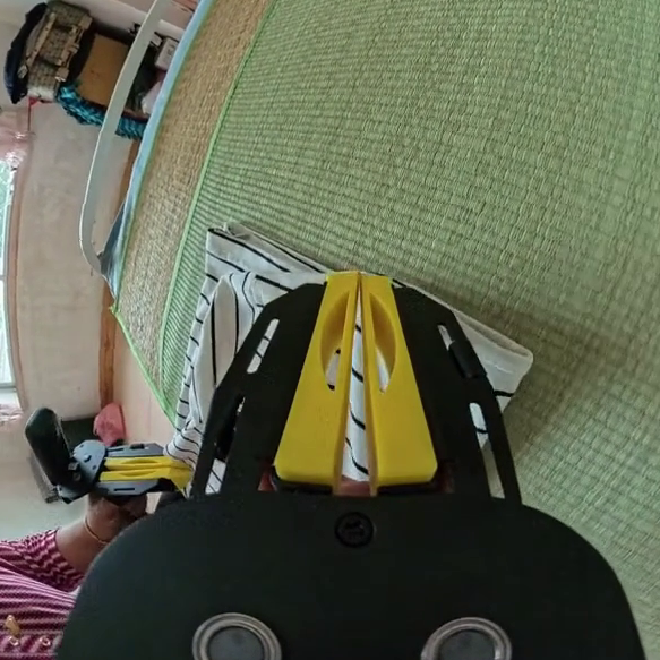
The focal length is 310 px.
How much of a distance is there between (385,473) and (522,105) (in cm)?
17.9

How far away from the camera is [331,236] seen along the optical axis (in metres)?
0.209

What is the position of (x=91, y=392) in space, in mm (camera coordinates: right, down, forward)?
(-2142, 620, 2376)

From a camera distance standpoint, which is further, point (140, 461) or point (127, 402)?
point (127, 402)

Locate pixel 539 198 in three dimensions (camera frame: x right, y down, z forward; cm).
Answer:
(10.2, -6.1, 12.3)

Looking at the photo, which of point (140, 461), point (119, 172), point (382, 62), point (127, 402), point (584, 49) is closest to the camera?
point (584, 49)

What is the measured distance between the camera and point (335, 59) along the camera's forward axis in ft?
0.632

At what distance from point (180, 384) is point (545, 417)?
36.8 centimetres

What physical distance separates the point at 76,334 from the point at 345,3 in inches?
110.98

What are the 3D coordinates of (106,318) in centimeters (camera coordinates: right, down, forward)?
(-178.6, -3.9, 218.0)

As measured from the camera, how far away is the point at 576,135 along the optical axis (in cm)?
10.4

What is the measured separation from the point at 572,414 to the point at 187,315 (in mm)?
359

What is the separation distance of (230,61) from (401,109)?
11.56 inches

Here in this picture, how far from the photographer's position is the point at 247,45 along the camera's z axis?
0.272 m

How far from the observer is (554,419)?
5.08 inches

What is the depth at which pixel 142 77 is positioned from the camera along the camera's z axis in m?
1.074

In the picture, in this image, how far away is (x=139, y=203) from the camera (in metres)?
0.466

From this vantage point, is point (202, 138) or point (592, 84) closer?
point (592, 84)

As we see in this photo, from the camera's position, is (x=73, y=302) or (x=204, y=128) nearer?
(x=204, y=128)

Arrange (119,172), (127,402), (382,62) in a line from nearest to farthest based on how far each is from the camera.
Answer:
(382,62) < (119,172) < (127,402)

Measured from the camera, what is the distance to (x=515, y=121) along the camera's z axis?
0.402ft

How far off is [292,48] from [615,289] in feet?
1.062

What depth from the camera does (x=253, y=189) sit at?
0.860 feet
